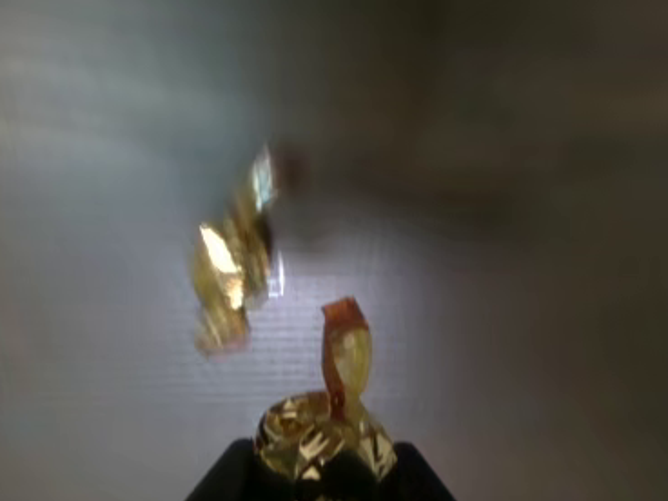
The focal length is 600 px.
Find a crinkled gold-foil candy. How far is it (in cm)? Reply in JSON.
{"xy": [236, 278], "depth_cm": 17.2}
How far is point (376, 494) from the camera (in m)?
0.083
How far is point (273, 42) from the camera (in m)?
0.153
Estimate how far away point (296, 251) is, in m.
0.171
